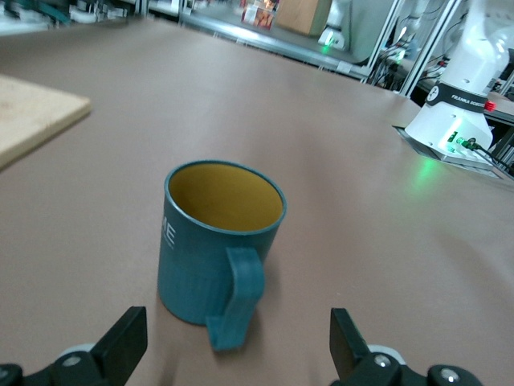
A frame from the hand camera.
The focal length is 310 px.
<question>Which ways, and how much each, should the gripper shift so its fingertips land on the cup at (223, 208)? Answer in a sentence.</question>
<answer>In the tool frame, the cup at (223, 208) is offset from the fingertips by 1.8 cm to the left, 4.5 cm up and 8.8 cm forward.</answer>
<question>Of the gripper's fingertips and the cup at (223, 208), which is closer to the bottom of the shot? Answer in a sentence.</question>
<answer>The gripper's fingertips are closer to the bottom edge than the cup at (223, 208).</answer>
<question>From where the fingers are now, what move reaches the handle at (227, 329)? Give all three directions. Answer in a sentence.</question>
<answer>The three-part move needed to put the fingertips on the handle at (227, 329) is 0.9 cm to the left, 2.1 cm down and 2.4 cm forward.</answer>
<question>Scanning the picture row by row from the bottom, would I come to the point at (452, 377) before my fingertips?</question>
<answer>Yes.</answer>
